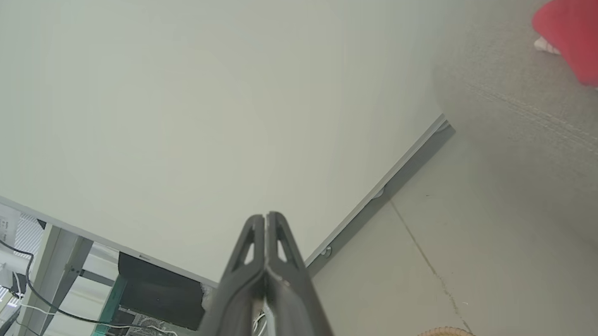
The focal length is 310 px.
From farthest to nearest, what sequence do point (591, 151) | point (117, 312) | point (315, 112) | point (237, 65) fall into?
point (117, 312)
point (315, 112)
point (237, 65)
point (591, 151)

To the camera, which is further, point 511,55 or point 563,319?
point 563,319

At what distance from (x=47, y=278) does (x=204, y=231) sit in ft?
2.027

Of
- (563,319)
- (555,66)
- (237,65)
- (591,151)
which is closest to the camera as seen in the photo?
(591,151)

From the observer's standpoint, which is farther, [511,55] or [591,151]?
[511,55]

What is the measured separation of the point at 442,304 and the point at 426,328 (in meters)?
0.056

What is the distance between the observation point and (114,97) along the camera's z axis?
628 mm

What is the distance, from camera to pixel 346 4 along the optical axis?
0.632 m

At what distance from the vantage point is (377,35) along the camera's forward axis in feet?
2.189

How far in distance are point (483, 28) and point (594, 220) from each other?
0.205 meters

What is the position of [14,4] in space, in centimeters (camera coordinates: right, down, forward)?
(-51.4, -30.2, 51.6)

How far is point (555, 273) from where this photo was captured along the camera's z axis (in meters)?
0.489

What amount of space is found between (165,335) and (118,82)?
133.2cm

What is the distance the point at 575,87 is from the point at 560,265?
391 mm

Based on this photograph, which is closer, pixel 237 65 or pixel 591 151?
pixel 591 151

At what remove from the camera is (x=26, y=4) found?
52.2cm

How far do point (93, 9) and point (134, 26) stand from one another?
2.98 inches

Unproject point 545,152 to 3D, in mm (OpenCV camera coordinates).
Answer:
(188, -11, 256)

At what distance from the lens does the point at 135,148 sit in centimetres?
68.4

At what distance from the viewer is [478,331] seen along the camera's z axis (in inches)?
20.66

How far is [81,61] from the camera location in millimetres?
586

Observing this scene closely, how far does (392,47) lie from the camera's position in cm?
68.3

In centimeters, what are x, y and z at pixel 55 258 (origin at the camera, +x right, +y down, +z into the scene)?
(-81.0, 29.7, 91.4)
